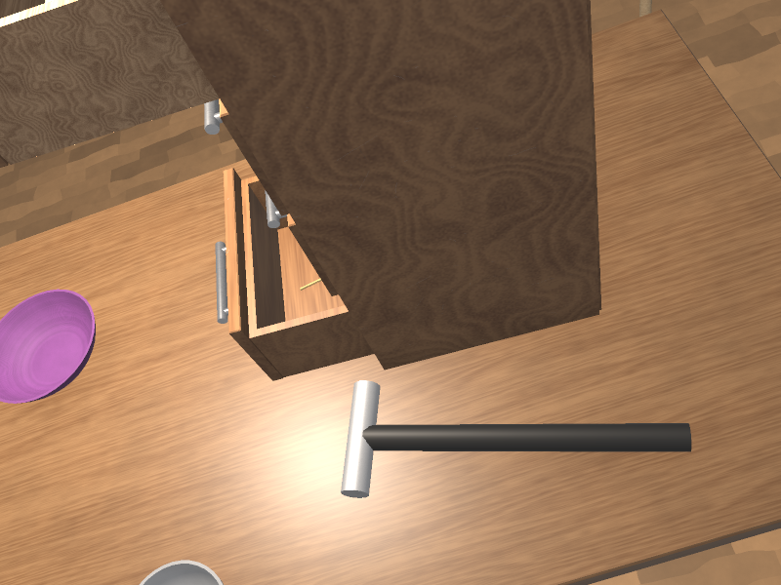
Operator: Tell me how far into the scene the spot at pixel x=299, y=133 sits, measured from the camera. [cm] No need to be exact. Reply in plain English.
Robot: From the viewpoint of this photo, the spot at pixel x=299, y=133 is 49 centimetres away.
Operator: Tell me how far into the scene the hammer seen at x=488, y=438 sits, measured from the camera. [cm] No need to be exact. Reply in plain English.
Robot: From the viewpoint of this photo, the hammer seen at x=488, y=438 is 69 centimetres away.
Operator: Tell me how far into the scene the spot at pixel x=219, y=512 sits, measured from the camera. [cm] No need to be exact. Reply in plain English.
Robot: From the viewpoint of this photo, the spot at pixel x=219, y=512 is 74 centimetres away.
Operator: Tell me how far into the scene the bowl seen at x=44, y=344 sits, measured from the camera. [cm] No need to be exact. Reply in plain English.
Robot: From the viewpoint of this photo, the bowl seen at x=44, y=344 is 91 centimetres away.
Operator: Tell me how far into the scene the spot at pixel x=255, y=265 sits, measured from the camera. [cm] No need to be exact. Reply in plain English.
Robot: From the viewpoint of this photo, the spot at pixel x=255, y=265 is 77 centimetres away.
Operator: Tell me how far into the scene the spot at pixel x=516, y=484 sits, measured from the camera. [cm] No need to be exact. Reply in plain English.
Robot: From the viewpoint of this photo, the spot at pixel x=516, y=484 is 68 centimetres away.
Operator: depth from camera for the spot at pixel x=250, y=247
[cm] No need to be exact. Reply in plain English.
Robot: In camera coordinates, the spot at pixel x=250, y=247 has a depth of 78 centimetres.
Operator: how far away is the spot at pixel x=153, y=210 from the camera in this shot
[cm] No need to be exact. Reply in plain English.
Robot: The camera is separated from the spot at pixel x=153, y=210 by 99 centimetres.
